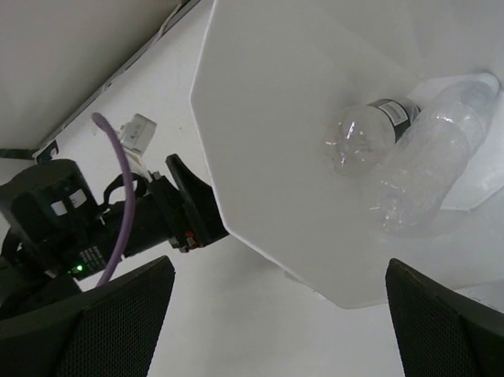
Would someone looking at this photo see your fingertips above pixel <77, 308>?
yes
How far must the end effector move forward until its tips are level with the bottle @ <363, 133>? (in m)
0.203 m
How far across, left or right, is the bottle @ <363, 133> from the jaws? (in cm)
right 7.1 cm
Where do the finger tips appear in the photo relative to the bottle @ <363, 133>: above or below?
below
